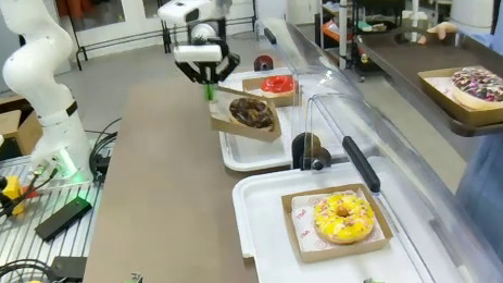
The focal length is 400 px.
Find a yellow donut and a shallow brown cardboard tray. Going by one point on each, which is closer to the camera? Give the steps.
Yellow donut: pixel (344, 218), depth ≈ 57.9 cm
Shallow brown cardboard tray: pixel (224, 125), depth ≈ 75.5 cm
Depths: 57.9 < 75.5
Closer: yellow donut
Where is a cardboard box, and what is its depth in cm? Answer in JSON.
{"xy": [361, 247], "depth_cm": 54.8}
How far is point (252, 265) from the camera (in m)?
0.576
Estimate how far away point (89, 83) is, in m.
3.433
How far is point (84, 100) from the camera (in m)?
3.129
